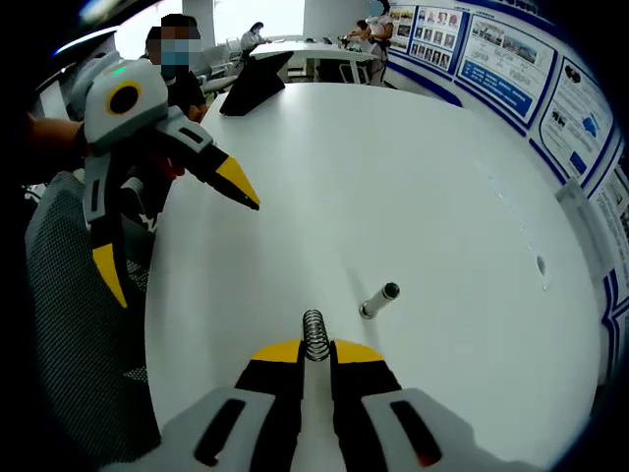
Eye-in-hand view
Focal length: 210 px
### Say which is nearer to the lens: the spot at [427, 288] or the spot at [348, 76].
The spot at [427, 288], I think.

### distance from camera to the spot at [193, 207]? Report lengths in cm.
Somewhere near 23.0 centimeters.

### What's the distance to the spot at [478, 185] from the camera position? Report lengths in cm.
29.7 centimeters.

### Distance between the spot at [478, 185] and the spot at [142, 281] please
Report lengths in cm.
Around 55.4 centimeters.

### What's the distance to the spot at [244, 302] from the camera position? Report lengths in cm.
I'd say 17.6 centimeters.

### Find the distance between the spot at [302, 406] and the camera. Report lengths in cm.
I'd estimate 13.2 centimeters.

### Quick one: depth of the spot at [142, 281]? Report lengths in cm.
18.6 centimeters or so.

